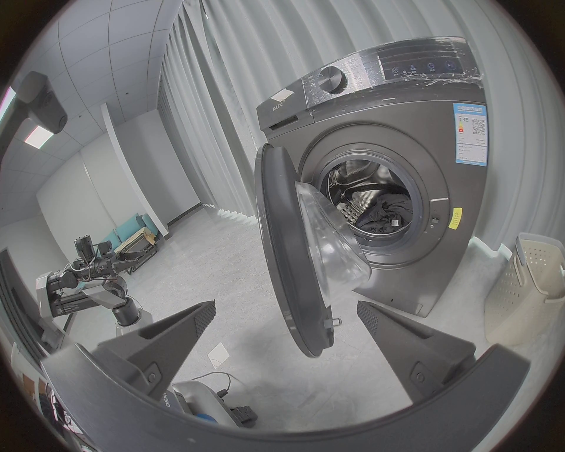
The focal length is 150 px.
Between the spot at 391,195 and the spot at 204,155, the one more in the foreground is the spot at 391,195.
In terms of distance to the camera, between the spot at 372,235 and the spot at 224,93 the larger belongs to the spot at 224,93.
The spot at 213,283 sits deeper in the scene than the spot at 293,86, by 764 millimetres.
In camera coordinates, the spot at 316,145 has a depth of 392 millimetres.
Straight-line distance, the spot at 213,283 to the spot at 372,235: 1111 millimetres.
